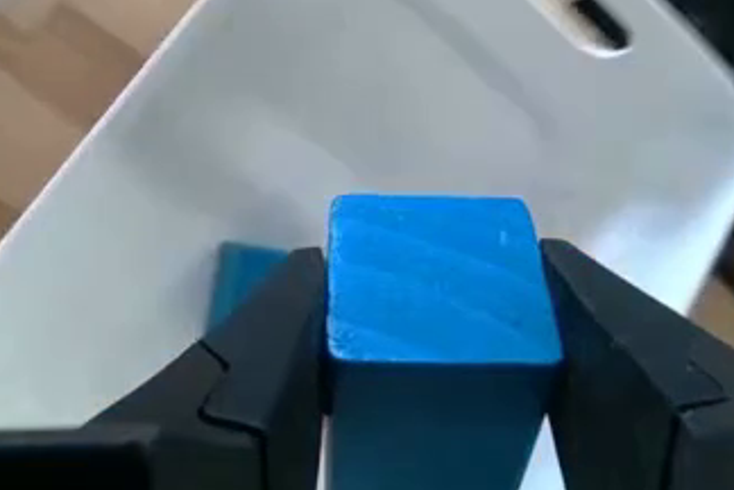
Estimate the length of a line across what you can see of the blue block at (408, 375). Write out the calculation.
Real size ≈ 2.7 cm
Opposite edges: (329, 375), (556, 375)
Size in pixels = 556 − 329 = 227 px
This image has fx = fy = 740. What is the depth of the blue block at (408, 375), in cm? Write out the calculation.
Distance from the camera = focal length × real size / size in pixels = 740 × 2.7 / 227 = 8.8 cm
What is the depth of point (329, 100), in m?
0.23
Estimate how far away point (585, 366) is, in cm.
7.9
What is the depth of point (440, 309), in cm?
8.8
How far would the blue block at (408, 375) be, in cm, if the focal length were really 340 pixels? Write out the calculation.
Distance from the camera = focal length × real size / size in pixels = 340 × 2.7 / 227 = 4.0 cm
